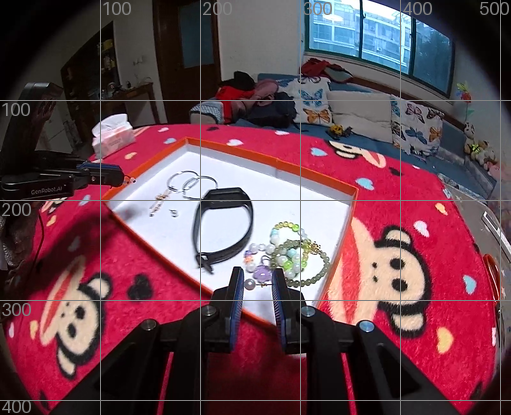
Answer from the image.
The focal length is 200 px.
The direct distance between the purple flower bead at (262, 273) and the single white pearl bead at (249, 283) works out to 1.5 cm.
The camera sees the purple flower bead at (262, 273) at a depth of 17.6 cm.
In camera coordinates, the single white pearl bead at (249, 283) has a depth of 17.3 cm.
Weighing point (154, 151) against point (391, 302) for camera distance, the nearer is point (391, 302).
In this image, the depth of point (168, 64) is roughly 169.4 cm.
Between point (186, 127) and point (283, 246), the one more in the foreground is point (283, 246).
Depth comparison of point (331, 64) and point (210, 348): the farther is point (331, 64).
